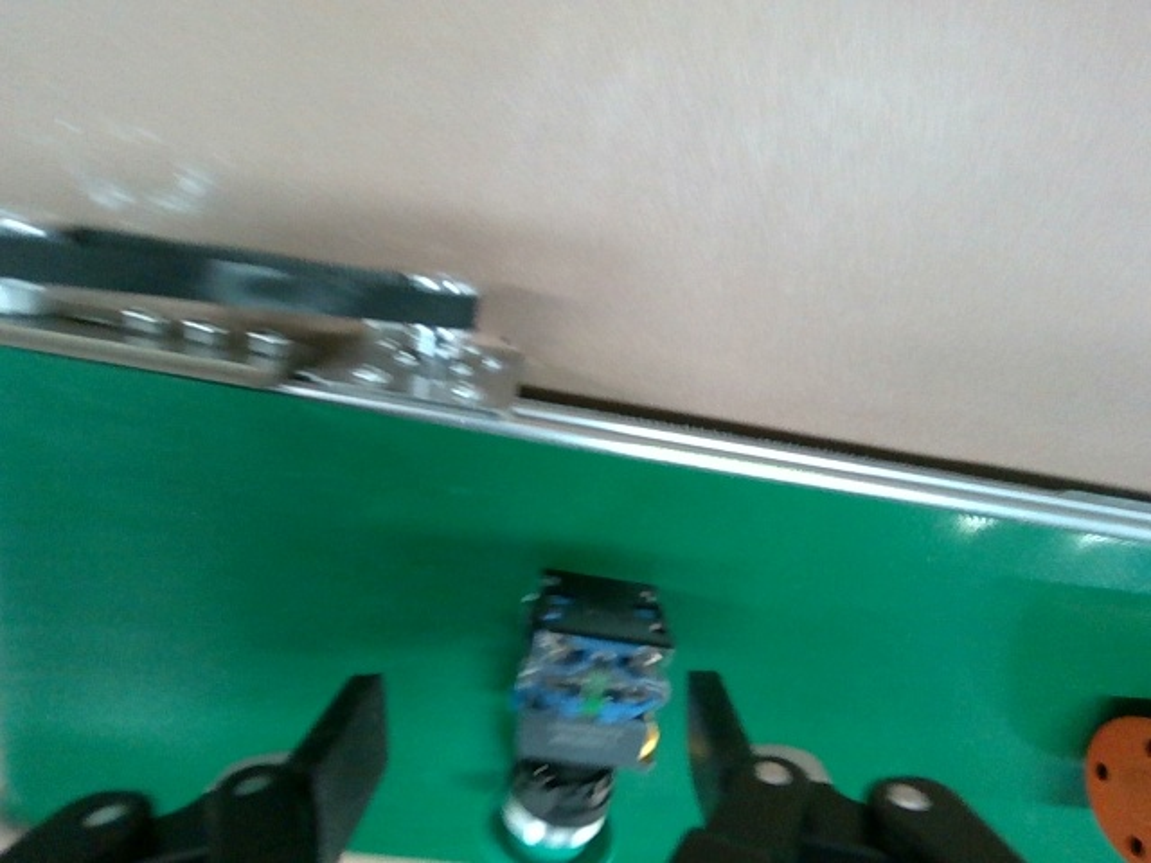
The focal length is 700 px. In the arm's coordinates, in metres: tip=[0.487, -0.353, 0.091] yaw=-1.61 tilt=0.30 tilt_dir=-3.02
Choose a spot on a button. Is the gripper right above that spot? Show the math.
Button: pixel (592, 675)
Spot straight below the gripper: (537, 685)
Error right in the picture ≈ 0.013 m
Error up in the picture ≈ 0.002 m
Picture right, in the arm's axes = (cos(yaw), sin(yaw)) = (cos(-1.61), sin(-1.61)) = (-0.039, -0.999)
Picture up, in the arm's axes = (-sin(yaw), cos(yaw)) = (0.999, -0.039)
Move = error right × picture right + error up × picture up = 0.013 × (-0.039, -0.999) + 0.002 × (0.999, -0.039) = (0.001, -0.013) m
Target = tip + move = (0.487, -0.353) + (0.001, -0.013) = (0.488, -0.366) m
Length of the move = √(0.001² + (-0.013)²) = 0.013 m
Lined up (within 0.02 m)? 0.013 < 0.02, so yes
